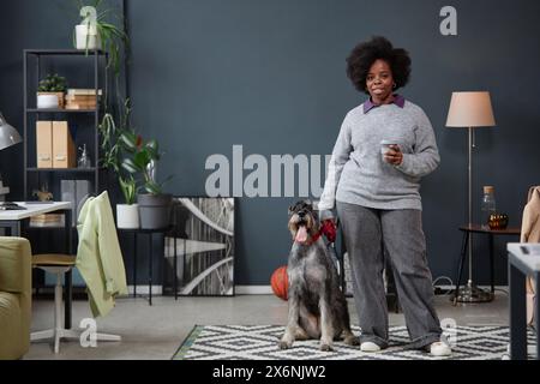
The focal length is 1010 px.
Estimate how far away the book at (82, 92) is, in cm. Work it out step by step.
Endpoints: (66, 91), (102, 92)
Physical span: about 23.6 cm
Span in the image = sqrt((102 - 66)^2 + (92 - 91)^2) = 36 px
Distance = focal length * physical span / span in the image = 1010 * 23.6 / 36 = 662.1 cm
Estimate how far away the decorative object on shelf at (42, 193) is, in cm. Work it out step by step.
Endpoints: (32, 195), (53, 195)
Physical span: about 13.7 cm
Span in the image = 53 - 32 = 21 px
Distance = focal length * physical span / span in the image = 1010 * 13.7 / 21 = 658.9 cm
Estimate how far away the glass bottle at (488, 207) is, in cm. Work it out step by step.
Endpoints: (488, 185), (488, 225)
Physical span: about 26.3 cm
Span in the image = 225 - 185 = 40 px
Distance = focal length * physical span / span in the image = 1010 * 26.3 / 40 = 664.1 cm
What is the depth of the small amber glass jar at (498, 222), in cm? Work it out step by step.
Endpoints: (488, 221), (508, 221)
Physical span: about 13.1 cm
Span in the image = 508 - 488 = 20 px
Distance = focal length * physical span / span in the image = 1010 * 13.1 / 20 = 661.5 cm
